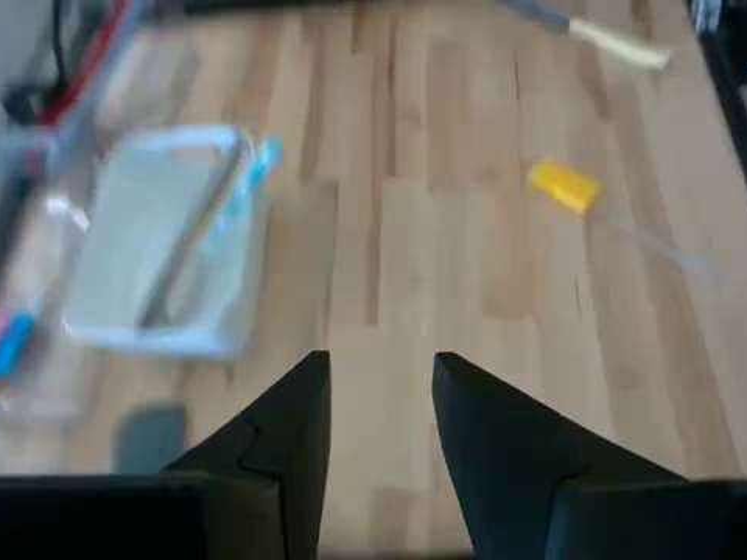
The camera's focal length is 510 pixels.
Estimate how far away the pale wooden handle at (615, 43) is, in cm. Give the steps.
Real size ≈ 10.4 cm
Endpoints: (569, 28), (667, 61)
Size in the image = √((667 − 569)² + (61 − 28)²) = 103 px
Distance = focal length × real size ÷ size in the image = 510 × 10.4 ÷ 103 = 51.5 cm
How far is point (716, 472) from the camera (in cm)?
34.6
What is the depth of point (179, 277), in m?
0.45
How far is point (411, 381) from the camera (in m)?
0.41
